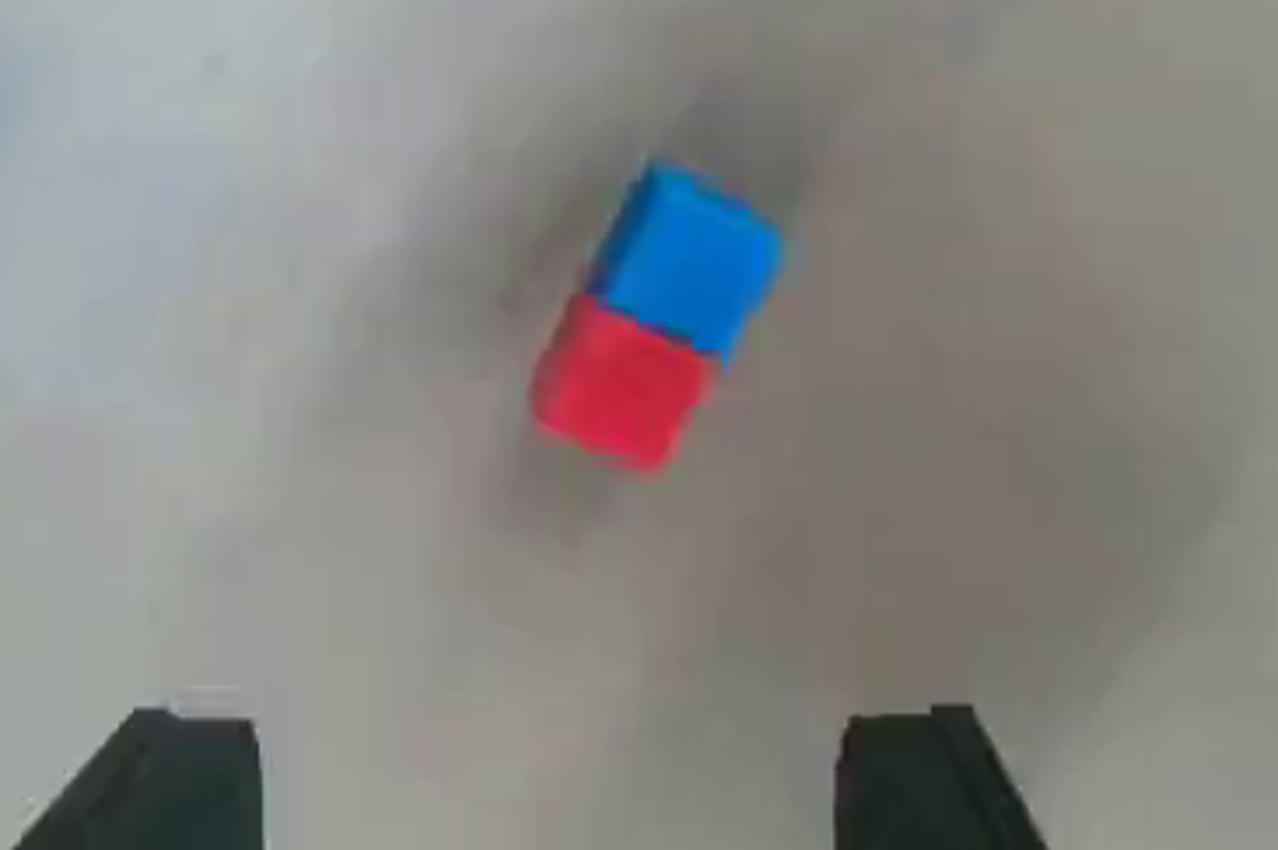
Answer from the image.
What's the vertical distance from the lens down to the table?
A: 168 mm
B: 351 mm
B

